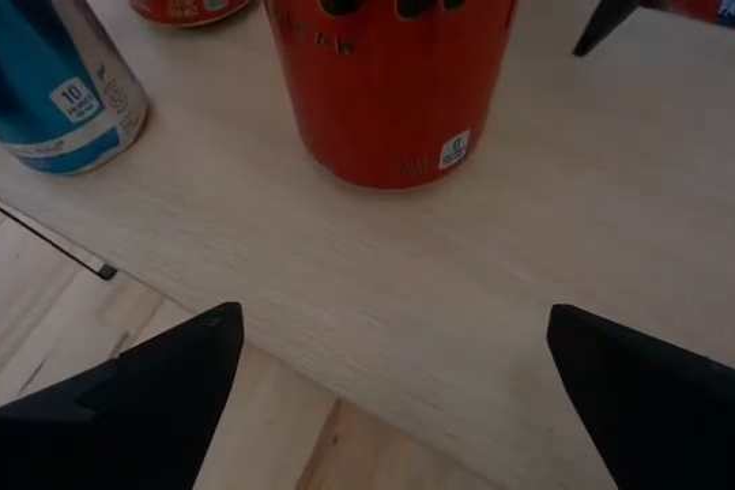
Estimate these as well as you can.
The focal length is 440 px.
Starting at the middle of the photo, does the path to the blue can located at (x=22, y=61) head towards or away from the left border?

Towards

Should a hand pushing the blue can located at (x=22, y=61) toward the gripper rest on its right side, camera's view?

No

